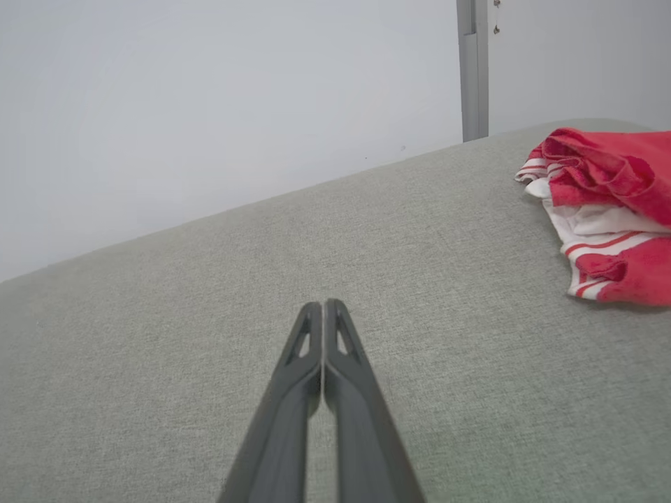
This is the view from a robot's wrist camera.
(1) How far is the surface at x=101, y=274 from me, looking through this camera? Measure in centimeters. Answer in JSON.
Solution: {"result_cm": 38.7}
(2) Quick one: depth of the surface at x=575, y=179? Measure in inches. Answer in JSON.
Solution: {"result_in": 8.8}
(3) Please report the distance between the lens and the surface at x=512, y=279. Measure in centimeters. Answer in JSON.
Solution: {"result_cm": 22.4}
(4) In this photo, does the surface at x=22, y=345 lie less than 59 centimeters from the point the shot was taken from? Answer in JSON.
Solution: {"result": true}
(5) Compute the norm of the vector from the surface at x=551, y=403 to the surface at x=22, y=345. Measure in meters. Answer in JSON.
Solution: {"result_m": 0.428}
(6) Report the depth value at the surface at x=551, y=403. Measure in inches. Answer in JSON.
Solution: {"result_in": 6.5}
